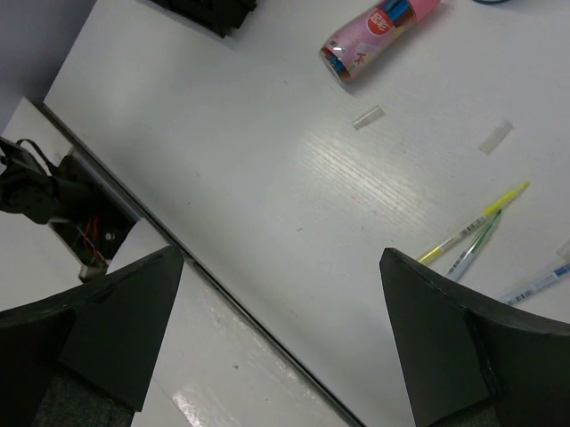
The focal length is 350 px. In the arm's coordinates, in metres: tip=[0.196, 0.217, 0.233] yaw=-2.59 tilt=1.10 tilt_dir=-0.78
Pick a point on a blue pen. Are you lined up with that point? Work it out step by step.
Blue pen: pixel (543, 280)
Where the gripper would land if lowered vertically: (382, 265)
Error right in the image ≈ 0.132 m
Error up in the image ≈ -0.014 m
Image right, in the arm's axes = (cos(yaw), sin(yaw)) = (cos(-2.59), sin(-2.59)) = (-0.852, -0.524)
Image up, in the arm's axes = (-sin(yaw), cos(yaw)) = (0.524, -0.852)
Move = error right · image right + error up · image up = 0.132 · (-0.852, -0.524) + (-0.014) · (0.524, -0.852) = (-0.120, -0.057) m
New position = tip + move = (0.196, 0.217) + (-0.120, -0.057) = (0.076, 0.160) m
Length of the move = √((-0.120)² + (-0.057)²) = 0.133 m
Lined up (within 0.02 m)? 0.133 ≥ 0.02, so no
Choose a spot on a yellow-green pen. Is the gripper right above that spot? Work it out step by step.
Yellow-green pen: pixel (493, 208)
Where the gripper would land if lowered vertically: (382, 265)
Error right in the image ≈ 0.100 m
Error up in the image ≈ 0.049 m
Image right, in the arm's axes = (cos(yaw), sin(yaw)) = (cos(-2.59), sin(-2.59)) = (-0.852, -0.524)
Image up, in the arm's axes = (-sin(yaw), cos(yaw)) = (0.524, -0.852)
Move = error right · image right + error up · image up = 0.100 · (-0.852, -0.524) + 0.049 · (0.524, -0.852) = (-0.060, -0.094) m
New position = tip + move = (0.196, 0.217) + (-0.060, -0.094) = (0.136, 0.123) m
Length of the move = √((-0.060)² + (-0.094)²) = 0.112 m
Lined up (within 0.02 m)? 0.112 ≥ 0.02, so no
